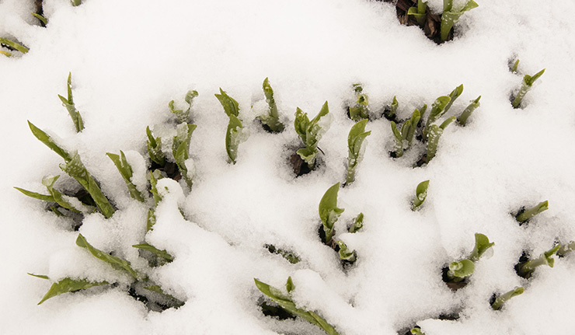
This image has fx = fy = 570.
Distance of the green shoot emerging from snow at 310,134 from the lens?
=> approx. 52.9 cm
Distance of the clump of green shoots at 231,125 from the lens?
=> approx. 53.7 cm
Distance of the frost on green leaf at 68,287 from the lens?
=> approx. 49.8 cm
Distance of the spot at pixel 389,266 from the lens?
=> approx. 53.2 cm
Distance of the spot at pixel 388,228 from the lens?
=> approx. 54.6 cm
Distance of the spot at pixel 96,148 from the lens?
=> approx. 59.4 cm
